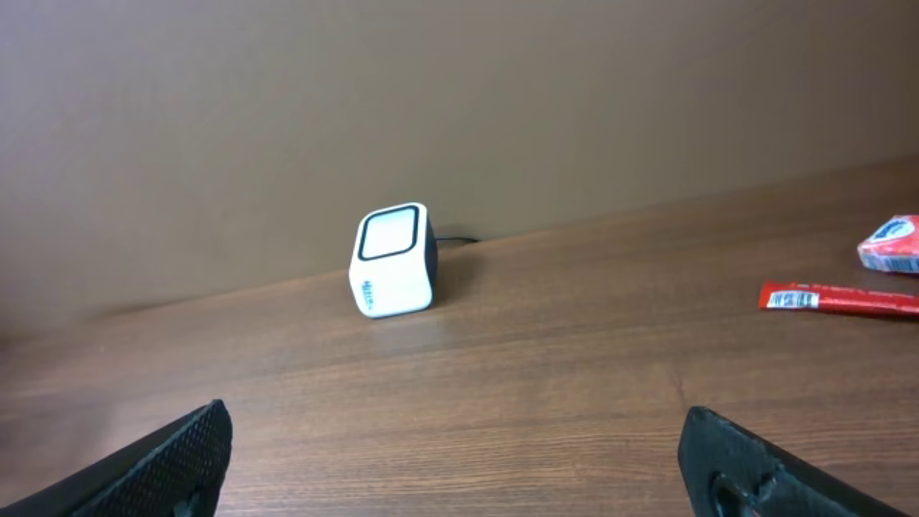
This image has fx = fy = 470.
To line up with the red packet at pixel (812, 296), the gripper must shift right.
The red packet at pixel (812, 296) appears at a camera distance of 36.0 centimetres.
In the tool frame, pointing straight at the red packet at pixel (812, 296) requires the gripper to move down.
